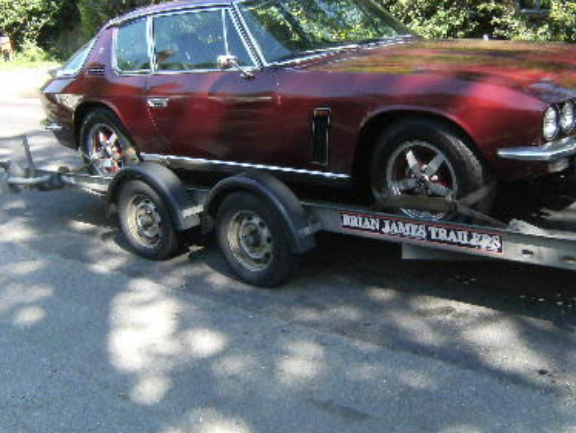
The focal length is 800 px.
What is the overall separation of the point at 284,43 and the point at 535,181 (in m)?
1.92

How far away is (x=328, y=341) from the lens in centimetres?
459

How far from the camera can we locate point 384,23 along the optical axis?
6213 mm

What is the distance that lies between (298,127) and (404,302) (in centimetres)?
129

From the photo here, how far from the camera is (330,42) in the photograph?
18.6 ft

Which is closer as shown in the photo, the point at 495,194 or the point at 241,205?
the point at 495,194

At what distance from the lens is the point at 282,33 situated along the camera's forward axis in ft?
18.2

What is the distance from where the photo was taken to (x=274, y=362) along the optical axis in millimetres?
4408

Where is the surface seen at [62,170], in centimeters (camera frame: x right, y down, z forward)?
(-196, -41, 710)

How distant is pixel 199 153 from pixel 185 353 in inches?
68.9

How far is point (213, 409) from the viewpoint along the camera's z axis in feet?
13.1

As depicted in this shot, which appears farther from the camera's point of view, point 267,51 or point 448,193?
point 267,51

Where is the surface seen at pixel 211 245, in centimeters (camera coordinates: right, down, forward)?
(-60, 23, 642)

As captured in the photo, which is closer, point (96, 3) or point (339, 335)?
point (339, 335)

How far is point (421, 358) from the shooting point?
4.26 m

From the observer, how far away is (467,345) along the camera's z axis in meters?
4.33

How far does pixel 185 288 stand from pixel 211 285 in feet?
0.59

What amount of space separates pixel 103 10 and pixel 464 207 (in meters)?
17.5

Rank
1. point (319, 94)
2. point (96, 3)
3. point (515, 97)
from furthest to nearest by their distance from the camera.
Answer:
point (96, 3) > point (319, 94) > point (515, 97)

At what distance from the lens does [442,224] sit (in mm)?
4350

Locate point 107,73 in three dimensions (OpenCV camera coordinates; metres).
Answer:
(-1.49, -1.18, 6.62)

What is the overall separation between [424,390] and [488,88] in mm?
1628

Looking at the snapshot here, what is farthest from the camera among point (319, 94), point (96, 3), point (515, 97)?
point (96, 3)
